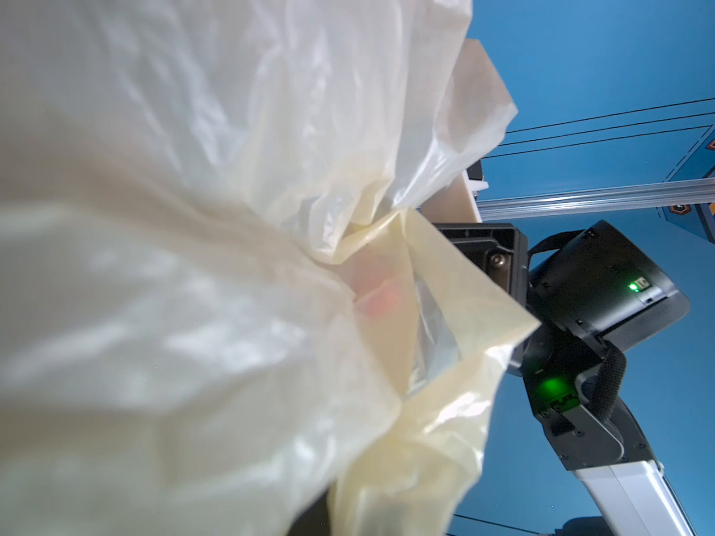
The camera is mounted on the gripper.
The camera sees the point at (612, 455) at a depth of 9 inches.
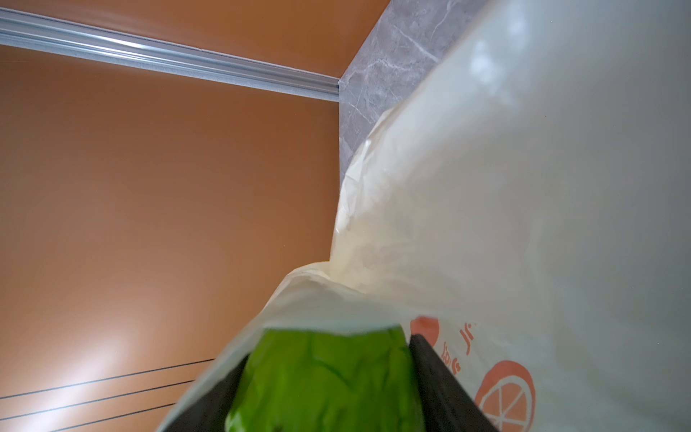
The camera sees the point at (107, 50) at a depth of 19 inches.
